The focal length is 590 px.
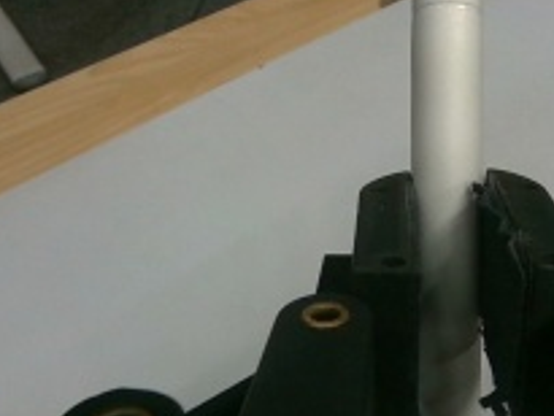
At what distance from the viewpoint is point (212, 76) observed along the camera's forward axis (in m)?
0.422

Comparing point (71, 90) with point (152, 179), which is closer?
point (152, 179)

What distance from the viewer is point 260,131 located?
35.9 centimetres

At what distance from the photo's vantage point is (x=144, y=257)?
1.018ft

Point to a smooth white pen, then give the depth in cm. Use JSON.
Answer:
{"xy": [447, 82], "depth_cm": 8.5}

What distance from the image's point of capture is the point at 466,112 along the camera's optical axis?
0.278 ft

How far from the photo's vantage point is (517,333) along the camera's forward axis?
70 mm

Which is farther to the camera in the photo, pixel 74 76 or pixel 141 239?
pixel 74 76

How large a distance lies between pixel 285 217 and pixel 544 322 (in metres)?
0.252

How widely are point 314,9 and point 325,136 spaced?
16.1 cm

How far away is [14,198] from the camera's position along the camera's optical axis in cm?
34.3

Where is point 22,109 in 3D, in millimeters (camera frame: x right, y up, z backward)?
(-160, 64, -416)

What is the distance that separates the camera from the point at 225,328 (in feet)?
0.922

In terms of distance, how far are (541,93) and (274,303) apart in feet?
0.732

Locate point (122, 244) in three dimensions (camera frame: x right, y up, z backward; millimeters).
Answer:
(-76, -18, -317)

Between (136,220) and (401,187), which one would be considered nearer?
(401,187)

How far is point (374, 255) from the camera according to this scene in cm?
7.2

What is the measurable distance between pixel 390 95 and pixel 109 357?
0.719 feet
